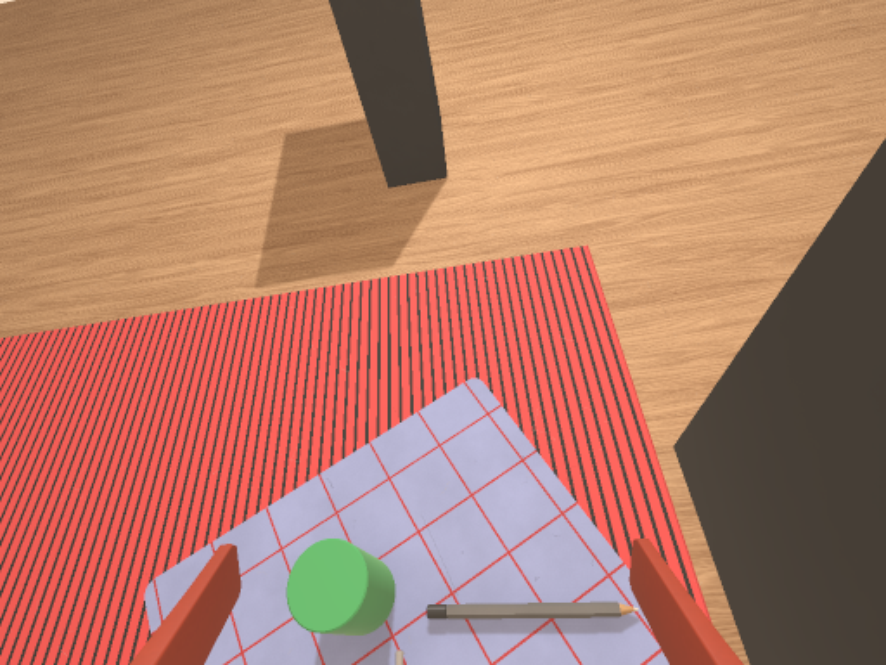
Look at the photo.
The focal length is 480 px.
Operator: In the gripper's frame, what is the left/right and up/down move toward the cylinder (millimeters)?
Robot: 61 millimeters left, 157 millimeters down
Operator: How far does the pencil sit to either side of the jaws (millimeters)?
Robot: 63 millimeters right
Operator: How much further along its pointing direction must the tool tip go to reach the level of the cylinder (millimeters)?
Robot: Roughly 169 millimeters
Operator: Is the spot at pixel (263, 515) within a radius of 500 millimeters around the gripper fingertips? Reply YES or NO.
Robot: YES
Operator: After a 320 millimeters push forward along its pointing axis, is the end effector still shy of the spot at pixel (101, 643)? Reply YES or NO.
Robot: NO
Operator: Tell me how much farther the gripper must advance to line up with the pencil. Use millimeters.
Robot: Roughly 193 millimeters
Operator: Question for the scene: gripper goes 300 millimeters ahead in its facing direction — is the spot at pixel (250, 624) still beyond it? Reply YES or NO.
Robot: NO
